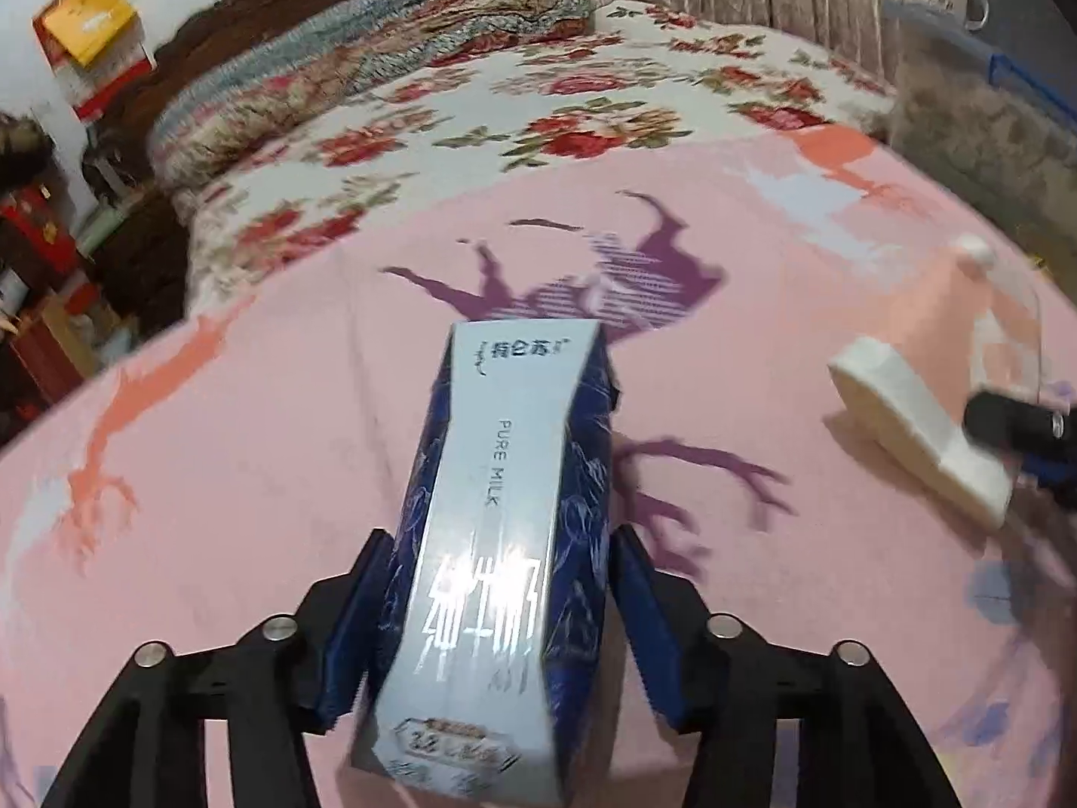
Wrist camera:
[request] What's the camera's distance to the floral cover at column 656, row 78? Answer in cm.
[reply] 62
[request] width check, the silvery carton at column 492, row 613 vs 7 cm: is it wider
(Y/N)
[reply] N.
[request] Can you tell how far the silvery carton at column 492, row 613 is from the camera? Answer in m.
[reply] 0.08
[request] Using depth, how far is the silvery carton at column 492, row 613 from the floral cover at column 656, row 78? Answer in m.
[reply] 0.89
